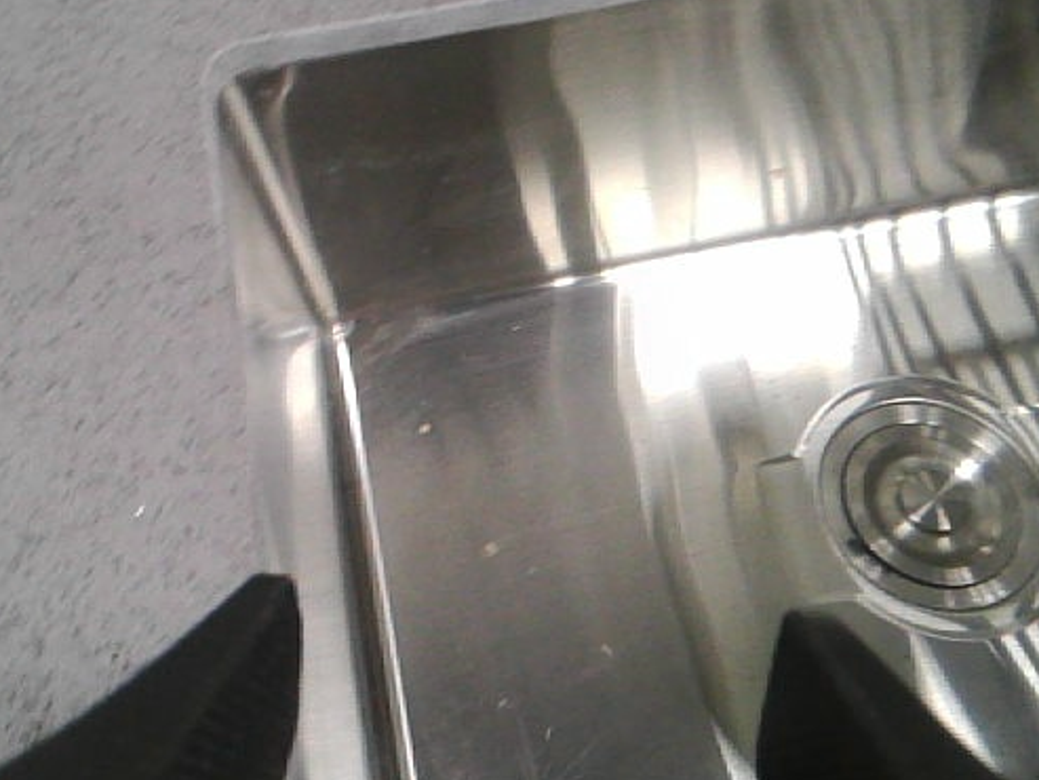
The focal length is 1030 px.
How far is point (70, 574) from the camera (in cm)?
29.1
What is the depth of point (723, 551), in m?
0.515
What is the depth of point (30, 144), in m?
0.362
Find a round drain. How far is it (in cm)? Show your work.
Pixel: (930, 502)
Edges: (844, 559), (1029, 458)
Size in pixels = sqrt((1029 - 844)^2 + (559 - 458)^2) = 211 px
Actual size ≈ 11.5 cm
Distance from the camera = focal length * actual size / size in pixels = 1030 * 11.5 / 211 = 56.1 cm
